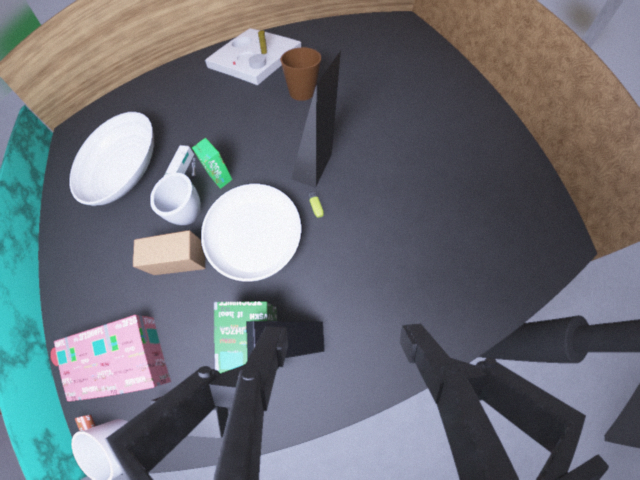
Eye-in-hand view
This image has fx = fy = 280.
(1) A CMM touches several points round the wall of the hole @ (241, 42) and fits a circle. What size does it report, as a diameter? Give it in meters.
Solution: 0.049
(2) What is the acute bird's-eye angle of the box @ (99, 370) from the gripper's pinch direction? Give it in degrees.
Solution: 20
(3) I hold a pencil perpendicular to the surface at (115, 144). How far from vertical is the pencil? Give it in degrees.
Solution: 37
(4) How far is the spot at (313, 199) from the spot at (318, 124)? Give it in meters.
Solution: 0.134
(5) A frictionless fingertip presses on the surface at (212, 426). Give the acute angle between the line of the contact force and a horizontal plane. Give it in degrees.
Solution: 90
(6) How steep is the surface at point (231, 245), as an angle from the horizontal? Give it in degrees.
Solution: 0
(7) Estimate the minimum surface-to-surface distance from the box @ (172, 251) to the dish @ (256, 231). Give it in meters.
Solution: 0.007
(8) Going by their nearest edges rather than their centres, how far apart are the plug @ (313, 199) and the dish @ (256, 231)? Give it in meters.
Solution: 0.030
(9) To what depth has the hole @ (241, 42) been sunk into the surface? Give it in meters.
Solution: 0.019
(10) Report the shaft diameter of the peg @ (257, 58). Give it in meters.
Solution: 0.036
